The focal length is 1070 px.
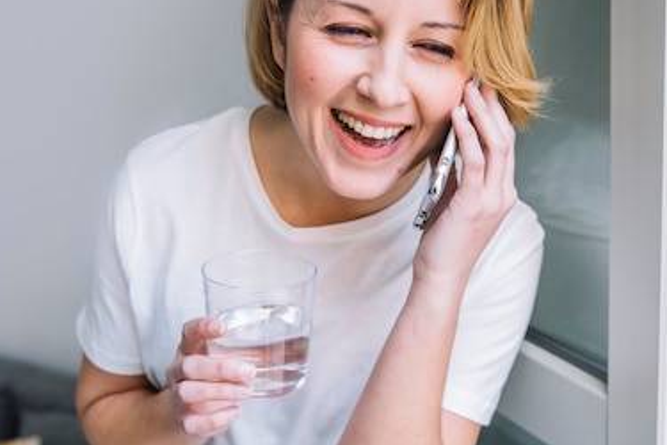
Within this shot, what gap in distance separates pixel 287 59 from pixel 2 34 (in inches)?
49.8

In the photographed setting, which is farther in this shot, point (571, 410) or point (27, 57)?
point (27, 57)

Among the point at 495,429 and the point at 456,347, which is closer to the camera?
the point at 456,347

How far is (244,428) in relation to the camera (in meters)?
1.19

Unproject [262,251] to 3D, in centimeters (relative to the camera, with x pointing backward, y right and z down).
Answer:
(-111, -7, 3)

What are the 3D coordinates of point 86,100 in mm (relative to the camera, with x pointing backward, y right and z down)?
(-2132, -489, -241)

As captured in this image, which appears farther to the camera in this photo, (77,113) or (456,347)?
(77,113)

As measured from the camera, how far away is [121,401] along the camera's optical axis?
1.25 m

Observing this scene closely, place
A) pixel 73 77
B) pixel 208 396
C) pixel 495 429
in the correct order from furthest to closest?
pixel 73 77 > pixel 495 429 > pixel 208 396

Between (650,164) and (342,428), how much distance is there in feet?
1.47

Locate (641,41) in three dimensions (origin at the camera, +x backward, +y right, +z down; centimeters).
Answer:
(-98, 28, -17)

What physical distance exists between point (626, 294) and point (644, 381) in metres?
0.09

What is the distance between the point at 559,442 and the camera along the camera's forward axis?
4.05 ft

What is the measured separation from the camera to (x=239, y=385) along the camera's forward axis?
39.4 inches

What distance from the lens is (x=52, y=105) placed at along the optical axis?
2166mm

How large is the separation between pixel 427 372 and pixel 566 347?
0.29 m

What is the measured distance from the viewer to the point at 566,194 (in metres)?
1.28

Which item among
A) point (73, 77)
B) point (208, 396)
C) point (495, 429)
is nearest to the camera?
point (208, 396)

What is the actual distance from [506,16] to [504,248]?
0.82ft

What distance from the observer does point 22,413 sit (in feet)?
7.09

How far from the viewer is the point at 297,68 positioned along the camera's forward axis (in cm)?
105

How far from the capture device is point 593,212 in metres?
1.22

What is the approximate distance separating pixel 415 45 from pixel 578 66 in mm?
284
